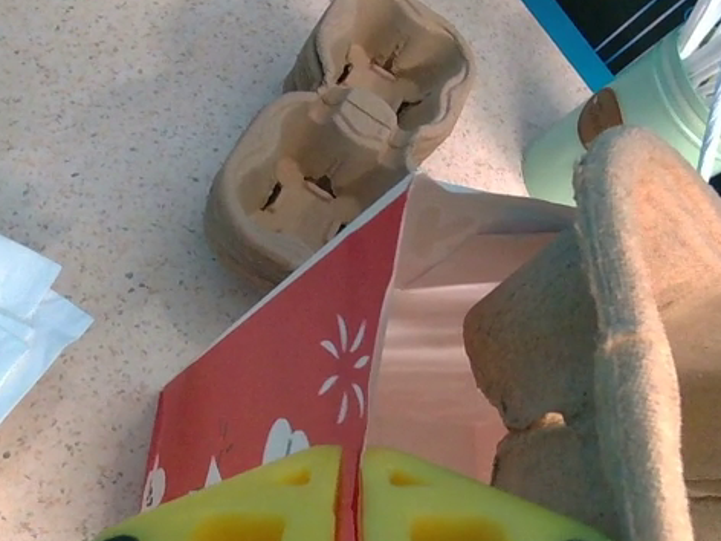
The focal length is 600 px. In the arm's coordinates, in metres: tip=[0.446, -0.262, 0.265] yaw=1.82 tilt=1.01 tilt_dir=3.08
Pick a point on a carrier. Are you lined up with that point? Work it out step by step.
Carrier: pixel (686, 352)
Spot straight below the gripper: (137, 526)
Offset right in the image ≈ 0.086 m
Offset up in the image ≈ 0.032 m
Image right, in the arm's axes = (cos(yaw), sin(yaw)) = (cos(1.82), sin(1.82)) = (-0.247, 0.969)
Image up, in the arm's axes = (-sin(yaw), cos(yaw)) = (-0.969, -0.247)
Move = offset right × image right + offset up × image up = 0.086 × (-0.247, 0.969) + 0.032 × (-0.969, -0.247) = (-0.052, 0.075) m
Target = tip + move = (0.446, -0.262) + (-0.052, 0.075) = (0.394, -0.187) m
Length of the move = √((-0.052)² + 0.075²) = 0.091 m
Lined up (within 0.02 m)? 0.091 ≥ 0.02, so no
